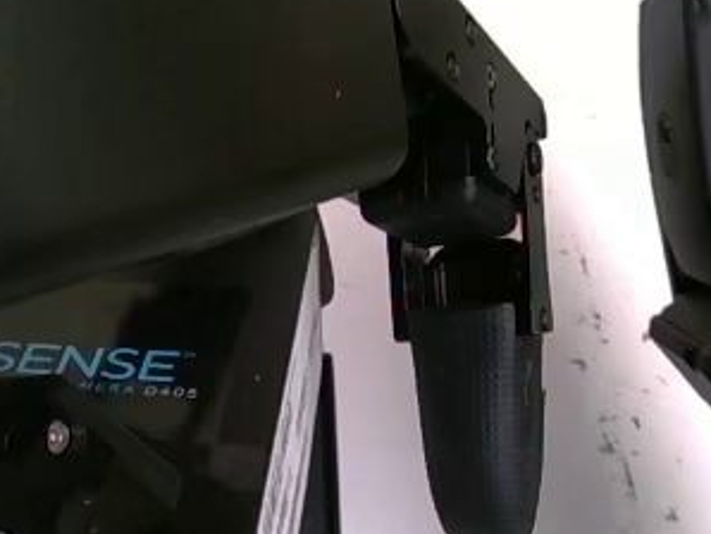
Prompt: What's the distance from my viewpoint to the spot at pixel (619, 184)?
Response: It's about 13.2 in away.

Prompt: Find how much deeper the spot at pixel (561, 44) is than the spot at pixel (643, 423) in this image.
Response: 3.0 in more distance.

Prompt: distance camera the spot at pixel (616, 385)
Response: The depth is 11.6 in.

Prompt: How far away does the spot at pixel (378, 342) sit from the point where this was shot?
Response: Approximately 11.1 in.

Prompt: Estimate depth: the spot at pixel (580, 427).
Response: Its depth is about 11.2 in.

